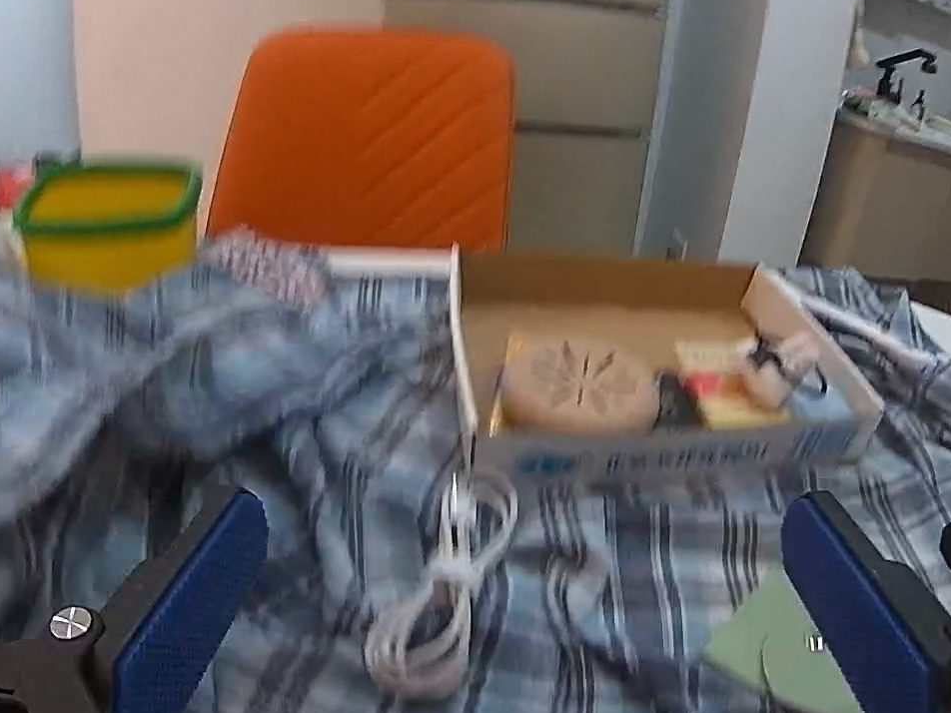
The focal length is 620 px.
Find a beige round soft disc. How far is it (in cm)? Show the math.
Pixel: (563, 385)
Edge pixels: (500, 385), (656, 385)
Size in pixels = 656 - 500 = 156 px
Real size: about 8.1 cm
Distance = focal length * real size / size in pixels = 620 * 8.1 / 156 = 32.2 cm
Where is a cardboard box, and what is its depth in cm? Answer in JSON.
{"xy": [652, 309], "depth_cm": 45.5}
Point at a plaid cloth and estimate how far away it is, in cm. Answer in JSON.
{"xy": [3, 416], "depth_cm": 12.2}
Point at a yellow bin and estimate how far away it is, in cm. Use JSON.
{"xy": [109, 228], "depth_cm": 31.9}
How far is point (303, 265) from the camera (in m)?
0.447
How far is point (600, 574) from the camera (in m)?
0.242
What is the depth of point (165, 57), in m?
1.325
